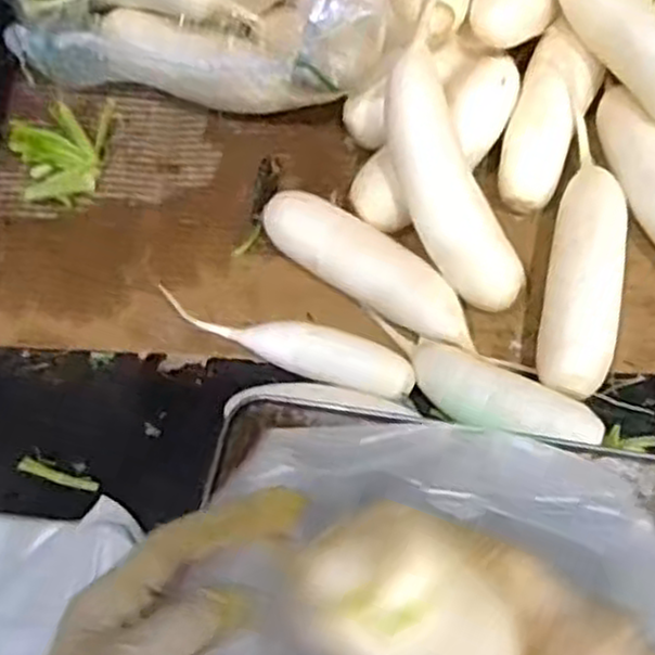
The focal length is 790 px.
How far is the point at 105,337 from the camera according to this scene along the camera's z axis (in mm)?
677

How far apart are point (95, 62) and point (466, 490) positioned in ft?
1.733

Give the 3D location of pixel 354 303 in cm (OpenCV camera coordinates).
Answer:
(2.5, -1.7, 66.9)

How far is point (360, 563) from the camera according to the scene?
0.765ft

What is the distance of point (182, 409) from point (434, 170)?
10.60 inches

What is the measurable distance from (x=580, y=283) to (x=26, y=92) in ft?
1.716

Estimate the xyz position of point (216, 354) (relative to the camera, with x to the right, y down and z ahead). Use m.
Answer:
(-0.086, 0.025, 0.660)

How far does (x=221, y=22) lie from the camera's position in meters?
0.673

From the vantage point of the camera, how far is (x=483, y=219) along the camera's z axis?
1.996 ft

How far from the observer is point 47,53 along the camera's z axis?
75.3 cm

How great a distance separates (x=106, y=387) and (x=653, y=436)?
43.5cm

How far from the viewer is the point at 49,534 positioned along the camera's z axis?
0.611m

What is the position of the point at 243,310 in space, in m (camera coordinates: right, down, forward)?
(-0.064, -0.009, 0.670)

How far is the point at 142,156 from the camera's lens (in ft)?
2.456

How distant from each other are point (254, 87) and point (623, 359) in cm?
36.7

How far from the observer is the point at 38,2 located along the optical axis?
2.445 feet

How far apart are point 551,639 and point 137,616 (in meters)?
0.168

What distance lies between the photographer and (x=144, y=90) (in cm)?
78.0
